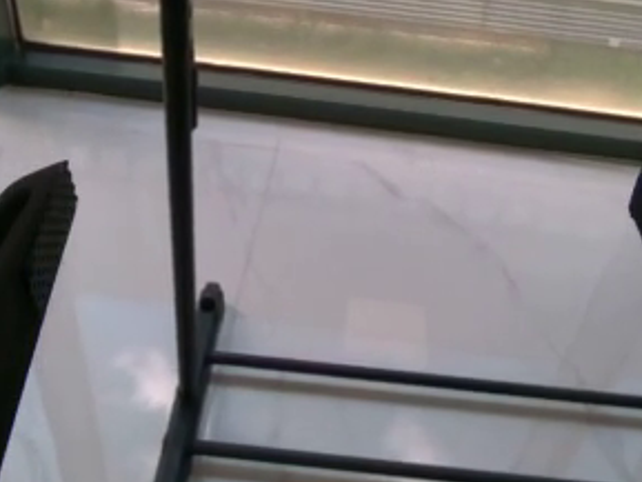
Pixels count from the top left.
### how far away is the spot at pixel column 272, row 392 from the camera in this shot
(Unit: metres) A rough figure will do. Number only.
1.03

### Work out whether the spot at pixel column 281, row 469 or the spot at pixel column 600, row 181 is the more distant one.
spot at pixel column 600, row 181

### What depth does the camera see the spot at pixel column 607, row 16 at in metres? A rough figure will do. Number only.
1.42

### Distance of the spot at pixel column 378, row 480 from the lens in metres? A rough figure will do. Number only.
0.95

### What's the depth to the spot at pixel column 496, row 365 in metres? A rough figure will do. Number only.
1.10

